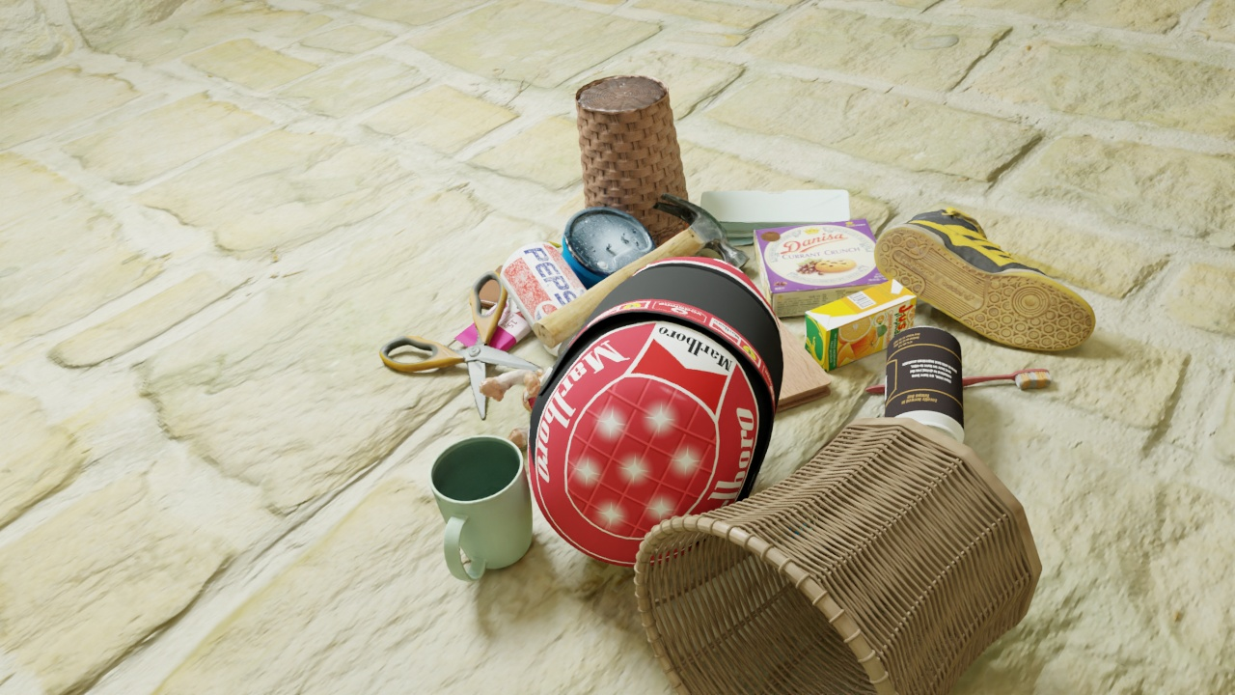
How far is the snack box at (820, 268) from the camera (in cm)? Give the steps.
Edge pixels: (760, 276), (874, 256)
Actual size across the view: about 14.2 cm
Size in pixels = sqrt((874 - 760)^2 + (276 - 256)^2) = 116 px
Focal length: about 890 px
Distance from the camera = focal length * actual size / size in pixels = 890 * 14.2 / 116 = 108.9 cm
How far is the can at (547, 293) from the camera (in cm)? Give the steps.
Edge pixels: (517, 249), (558, 309)
Actual size across the view: about 8.5 cm
Size in pixels = sqrt((558 - 517)^2 + (309 - 249)^2) = 73 px
Distance from the camera = focal length * actual size / size in pixels = 890 * 8.5 / 73 = 103.6 cm
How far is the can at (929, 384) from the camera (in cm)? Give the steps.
Edge pixels: (899, 333), (962, 441)
Actual size across the view: about 12.2 cm
Size in pixels = sqrt((962 - 899)^2 + (441 - 333)^2) = 125 px
Distance from the camera = focal length * actual size / size in pixels = 890 * 12.2 / 125 = 86.9 cm
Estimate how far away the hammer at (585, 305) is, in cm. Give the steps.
Edge pixels: (537, 338), (741, 250)
Actual size across the view: about 25.8 cm
Size in pixels = sqrt((741 - 537)^2 + (338 - 250)^2) = 222 px
Distance from the camera = focal length * actual size / size in pixels = 890 * 25.8 / 222 = 103.4 cm
